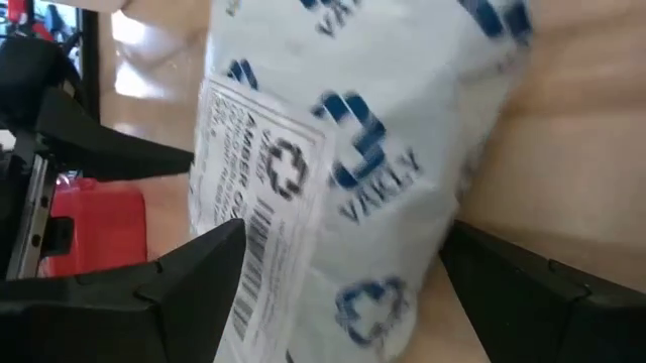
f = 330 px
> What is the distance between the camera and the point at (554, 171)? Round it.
Maybe 8 cm.
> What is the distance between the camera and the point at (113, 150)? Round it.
Maybe 17 cm.
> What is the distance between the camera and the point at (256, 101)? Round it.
Maybe 10 cm.
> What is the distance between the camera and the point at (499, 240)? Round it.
Maybe 9 cm.
